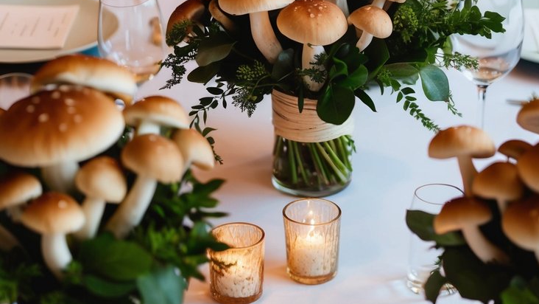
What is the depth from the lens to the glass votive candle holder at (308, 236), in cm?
115.6
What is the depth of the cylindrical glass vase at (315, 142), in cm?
132.4
